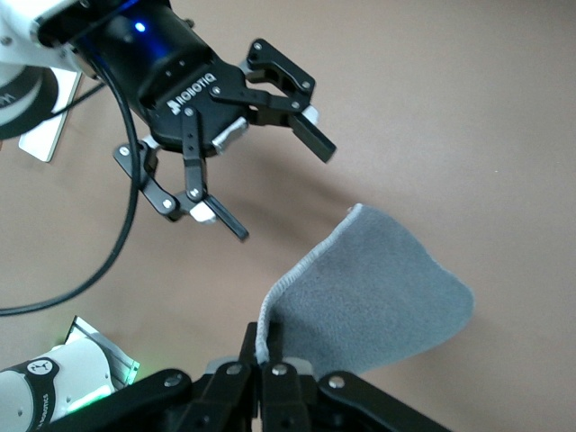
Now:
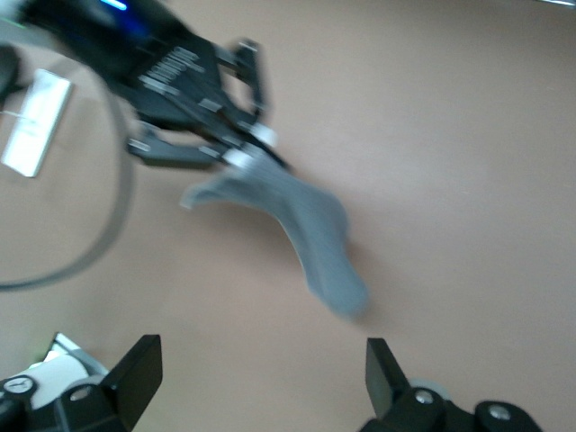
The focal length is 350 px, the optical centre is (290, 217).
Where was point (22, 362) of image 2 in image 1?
[43, 344]
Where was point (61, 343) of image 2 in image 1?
[80, 327]
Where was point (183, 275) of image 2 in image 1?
[198, 260]
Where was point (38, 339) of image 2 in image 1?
[58, 323]
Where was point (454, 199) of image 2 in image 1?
[484, 178]
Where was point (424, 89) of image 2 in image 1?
[452, 61]
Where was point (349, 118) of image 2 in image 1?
[370, 94]
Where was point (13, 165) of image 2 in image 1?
[28, 149]
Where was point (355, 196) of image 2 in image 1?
[376, 177]
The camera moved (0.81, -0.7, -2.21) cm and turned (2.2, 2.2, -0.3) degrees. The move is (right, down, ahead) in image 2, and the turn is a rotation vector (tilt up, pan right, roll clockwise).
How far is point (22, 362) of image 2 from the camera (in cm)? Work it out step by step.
In image 1: (43, 344)
Lens distortion: small
With the camera's turn undone = (43, 344) rotated by (-2.2, -2.2, 0.3) degrees = (18, 362)
Disparity in x = 18 - 22 = -4 px, too small to triangulate
Depth by eye ~ 78.7 cm
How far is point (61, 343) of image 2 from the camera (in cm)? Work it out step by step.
In image 1: (80, 327)
Lens distortion: small
With the camera's turn undone = (80, 327) rotated by (-2.2, -2.2, 0.3) degrees = (58, 344)
Disparity in x = 58 - 61 = -3 px, too small to triangulate
Depth by eye ~ 75.6 cm
